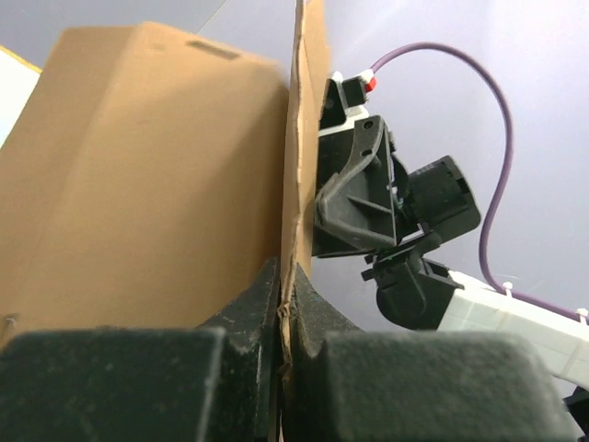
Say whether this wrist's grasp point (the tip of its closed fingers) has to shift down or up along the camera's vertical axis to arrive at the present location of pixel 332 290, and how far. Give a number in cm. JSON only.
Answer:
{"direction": "down", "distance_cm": 11.2}

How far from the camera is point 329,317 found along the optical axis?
0.087 meters

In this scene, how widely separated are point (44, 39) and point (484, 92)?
685mm

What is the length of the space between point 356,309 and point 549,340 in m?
0.398

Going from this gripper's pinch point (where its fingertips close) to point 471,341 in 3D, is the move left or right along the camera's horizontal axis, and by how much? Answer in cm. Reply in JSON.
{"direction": "right", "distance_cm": 1.9}

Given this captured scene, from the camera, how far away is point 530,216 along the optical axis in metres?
0.599

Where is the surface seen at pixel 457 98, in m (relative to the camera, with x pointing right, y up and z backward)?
(0.287, 0.212, -0.605)

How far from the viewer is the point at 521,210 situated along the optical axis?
0.601 metres

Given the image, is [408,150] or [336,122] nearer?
[336,122]

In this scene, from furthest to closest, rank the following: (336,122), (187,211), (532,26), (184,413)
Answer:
(532,26)
(336,122)
(187,211)
(184,413)

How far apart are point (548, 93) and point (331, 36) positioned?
372mm

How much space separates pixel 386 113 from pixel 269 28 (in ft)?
0.916

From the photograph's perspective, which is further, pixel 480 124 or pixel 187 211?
pixel 480 124

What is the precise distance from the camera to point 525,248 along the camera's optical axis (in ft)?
1.990

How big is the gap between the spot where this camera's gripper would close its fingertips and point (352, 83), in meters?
0.217

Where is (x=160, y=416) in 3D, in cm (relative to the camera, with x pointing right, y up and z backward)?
(-1.0, -1.6, -2.9)

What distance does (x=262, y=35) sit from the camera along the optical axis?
0.690 m

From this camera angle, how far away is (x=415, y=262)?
337mm

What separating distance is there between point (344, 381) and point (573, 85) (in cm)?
73.0

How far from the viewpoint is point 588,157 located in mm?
568

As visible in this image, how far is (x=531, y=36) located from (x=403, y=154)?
264 mm

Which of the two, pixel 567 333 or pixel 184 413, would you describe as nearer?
pixel 184 413

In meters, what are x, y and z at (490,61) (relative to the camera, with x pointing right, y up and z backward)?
(0.335, 0.268, -0.589)

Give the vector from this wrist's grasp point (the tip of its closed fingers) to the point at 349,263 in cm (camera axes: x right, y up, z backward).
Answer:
(11.9, -5.8, -54.5)

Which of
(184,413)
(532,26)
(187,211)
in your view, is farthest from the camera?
(532,26)

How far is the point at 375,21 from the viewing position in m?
0.630

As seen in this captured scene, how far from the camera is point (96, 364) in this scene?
0.032 metres
